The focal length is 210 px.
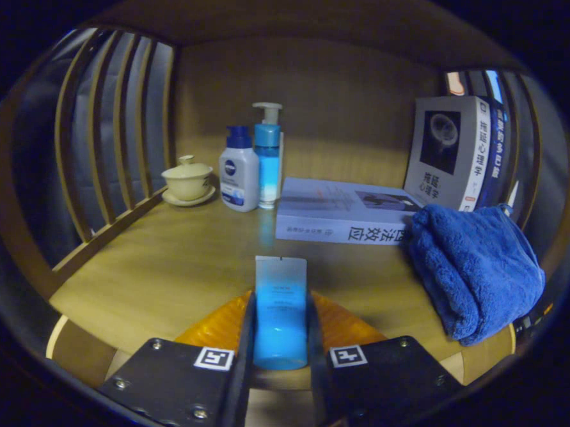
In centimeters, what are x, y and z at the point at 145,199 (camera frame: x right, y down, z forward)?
(-22.9, -2.7, 29.0)

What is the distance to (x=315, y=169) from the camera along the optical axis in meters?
0.374

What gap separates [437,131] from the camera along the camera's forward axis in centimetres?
24.0

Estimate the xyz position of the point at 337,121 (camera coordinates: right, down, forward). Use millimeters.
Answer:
(92, -185, 329)

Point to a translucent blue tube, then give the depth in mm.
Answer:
[280, 311], 117 mm

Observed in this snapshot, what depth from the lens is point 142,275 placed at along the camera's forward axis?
162mm

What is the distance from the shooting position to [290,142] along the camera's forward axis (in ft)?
1.156

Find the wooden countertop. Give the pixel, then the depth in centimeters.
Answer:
(175, 261), 19.0 centimeters

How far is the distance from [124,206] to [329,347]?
0.329m

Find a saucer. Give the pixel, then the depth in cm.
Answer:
(189, 202), 30.2 cm

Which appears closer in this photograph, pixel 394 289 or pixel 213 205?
pixel 394 289

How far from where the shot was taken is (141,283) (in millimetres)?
152

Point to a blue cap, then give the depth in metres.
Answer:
(238, 139), 0.267 metres

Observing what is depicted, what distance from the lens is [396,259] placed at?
210mm

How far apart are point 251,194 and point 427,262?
0.799ft

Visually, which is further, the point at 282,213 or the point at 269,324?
the point at 282,213

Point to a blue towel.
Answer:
[472,269]

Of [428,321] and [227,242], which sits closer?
[428,321]

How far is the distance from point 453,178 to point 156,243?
39.9 centimetres

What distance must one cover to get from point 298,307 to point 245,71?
405mm

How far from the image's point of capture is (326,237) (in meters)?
0.240

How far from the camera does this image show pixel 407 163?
0.352 m

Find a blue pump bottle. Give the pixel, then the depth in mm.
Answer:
(268, 155), 291 mm
